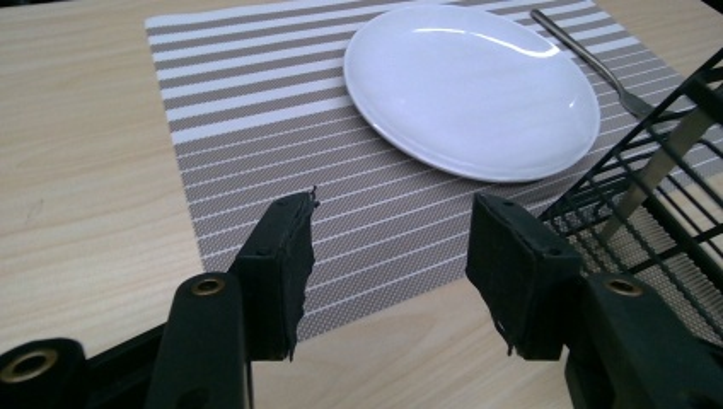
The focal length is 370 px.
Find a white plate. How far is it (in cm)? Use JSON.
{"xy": [468, 91], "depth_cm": 29.9}
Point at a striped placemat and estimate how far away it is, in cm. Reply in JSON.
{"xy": [256, 128], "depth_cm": 26.2}
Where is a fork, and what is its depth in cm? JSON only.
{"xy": [589, 55], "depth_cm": 34.3}
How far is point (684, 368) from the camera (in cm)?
5.1
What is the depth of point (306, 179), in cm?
24.3
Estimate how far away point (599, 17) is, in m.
0.393
